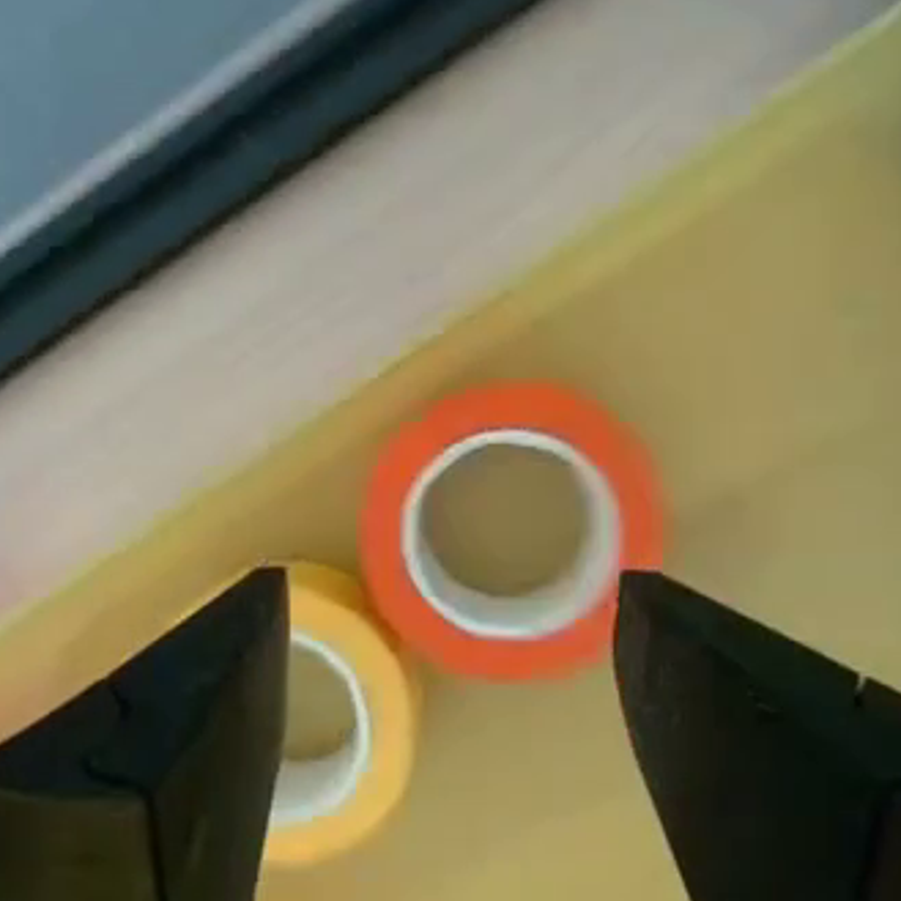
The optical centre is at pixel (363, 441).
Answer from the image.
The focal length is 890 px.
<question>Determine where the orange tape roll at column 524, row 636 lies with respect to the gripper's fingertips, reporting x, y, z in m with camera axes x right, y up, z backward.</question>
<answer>(0.022, -0.019, -0.066)</answer>
